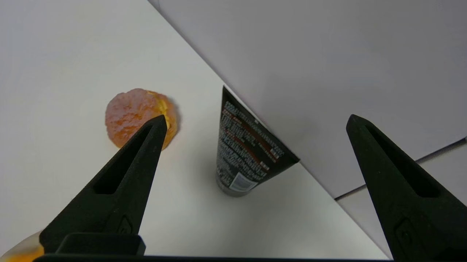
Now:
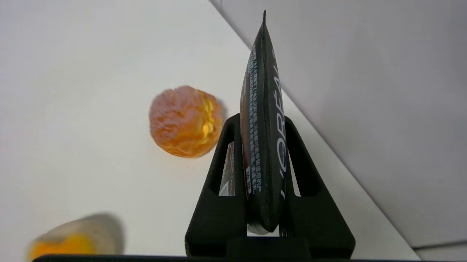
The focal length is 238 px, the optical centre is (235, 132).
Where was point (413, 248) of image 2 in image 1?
[335, 198]
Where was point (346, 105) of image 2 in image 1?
[278, 96]
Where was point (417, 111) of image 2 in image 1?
[326, 99]
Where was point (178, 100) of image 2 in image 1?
[134, 103]
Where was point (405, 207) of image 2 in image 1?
[327, 170]
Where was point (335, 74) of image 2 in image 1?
[268, 71]
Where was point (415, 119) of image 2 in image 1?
[325, 104]
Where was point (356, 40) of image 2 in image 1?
[281, 45]
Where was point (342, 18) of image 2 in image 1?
[269, 27]
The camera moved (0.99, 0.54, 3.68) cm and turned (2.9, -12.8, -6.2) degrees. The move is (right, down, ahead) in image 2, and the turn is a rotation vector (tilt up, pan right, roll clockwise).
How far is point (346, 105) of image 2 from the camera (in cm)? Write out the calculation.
Match in image 1: (278, 96)
Lens distortion: small
Without the rotation = (278, 96) rotated by (-2.9, 12.8, 6.2) degrees = (339, 114)
Shift in y = 114 - 105 = 9 px, too small to triangulate
Depth: about 22.5 cm
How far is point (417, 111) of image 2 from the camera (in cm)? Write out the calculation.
Match in image 1: (326, 99)
Lens distortion: small
Without the rotation = (326, 99) rotated by (-2.9, 12.8, 6.2) degrees = (396, 122)
Shift in x = 396 - 417 = -21 px
Pixels from centre = 396 - 235 = 161 px
Depth = (focal length * move right - pixels from centre * move ahead) / shift = (238 * 0.99 - 161 * 3.68) / (-21) = (235.62 - 592.48) / (-21) = -356.86 / (-21) = 17.0 cm
